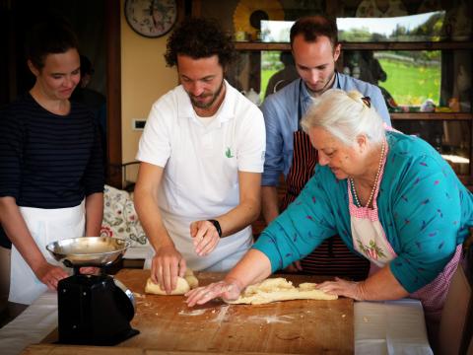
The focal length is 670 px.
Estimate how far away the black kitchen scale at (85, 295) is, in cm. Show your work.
Edges: (86, 237), (99, 346)
Real span: about 26.4 cm
Apparent span = sqrt((99 - 86)^2 + (346 - 237)^2) = 110 px
Distance = focal length * real span / apparent span = 670 * 26.4 / 110 = 160.8 cm
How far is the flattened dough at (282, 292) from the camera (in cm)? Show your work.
Edges: (227, 302), (335, 295)
Real span: about 33.0 cm
Apparent span = sqrt((335 - 227)^2 + (302 - 295)^2) = 108 px
Distance = focal length * real span / apparent span = 670 * 33.0 / 108 = 204.7 cm
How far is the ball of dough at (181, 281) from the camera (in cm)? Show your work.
Edges: (144, 291), (198, 279)
Real span: about 16.9 cm
Apparent span = sqrt((198 - 144)^2 + (291 - 279)^2) = 55 px
Distance = focal length * real span / apparent span = 670 * 16.9 / 55 = 205.9 cm
